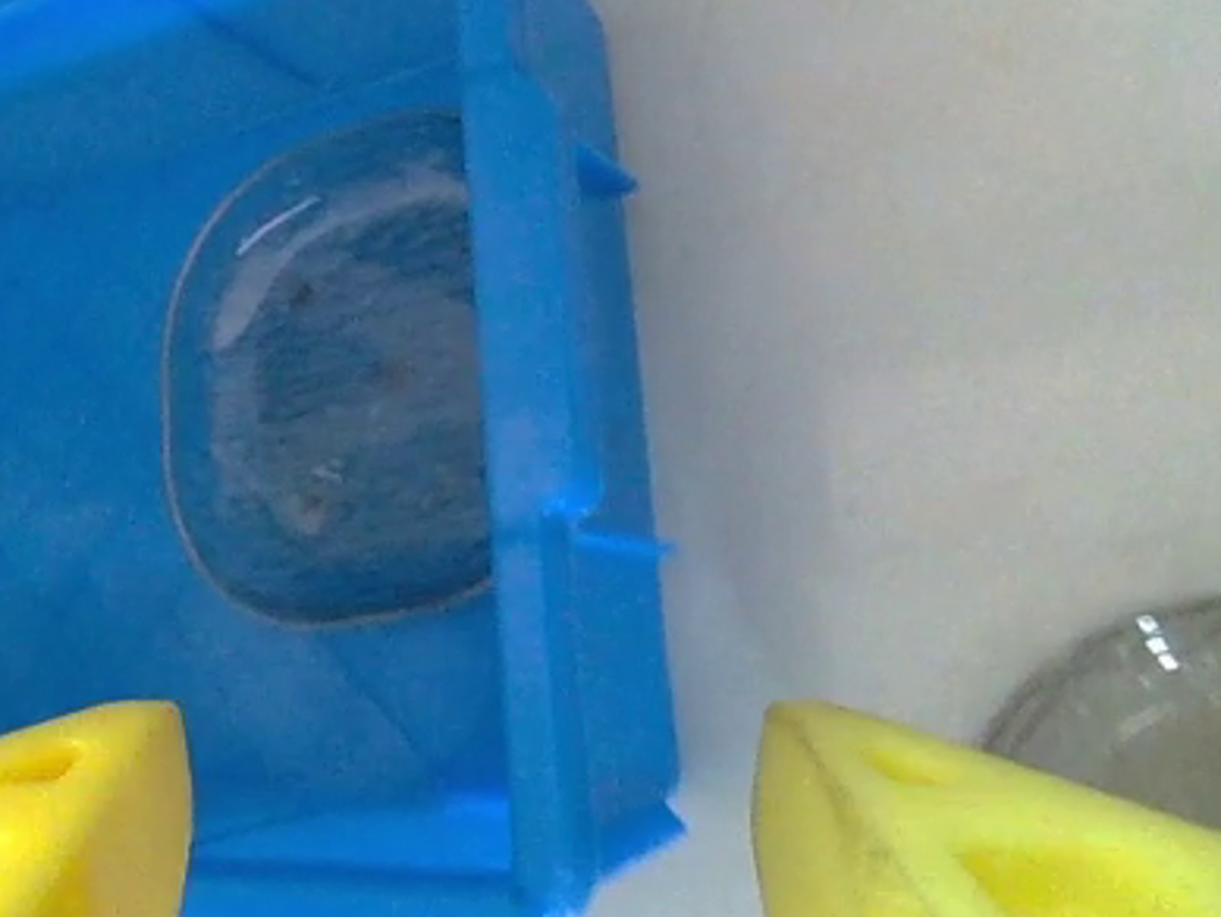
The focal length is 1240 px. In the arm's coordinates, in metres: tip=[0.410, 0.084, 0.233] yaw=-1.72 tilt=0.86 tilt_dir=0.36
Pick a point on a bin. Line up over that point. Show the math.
Bin: pixel (538, 356)
Where the gripper would land: (949, 685)
Offset right in the picture ≈ -0.054 m
Offset up in the picture ≈ 0.062 m
Picture right, in the arm's axes = (cos(yaw), sin(yaw)) = (cos(-1.72), sin(-1.72)) = (-0.149, -0.989)
Picture up, in the arm's axes = (-sin(yaw), cos(yaw)) = (0.989, -0.149)
Move = offset right × picture right + offset up × picture up = -0.054 × (-0.149, -0.989) + 0.062 × (0.989, -0.149) = (0.069, 0.044) m
Target = tip + move = (0.410, 0.084) + (0.069, 0.044) = (0.479, 0.128) m
Length of the move = √(0.069² + 0.044²) = 0.082 m
Lined up to begin with (within 0.02 m)? 0.082 ≥ 0.02, so no
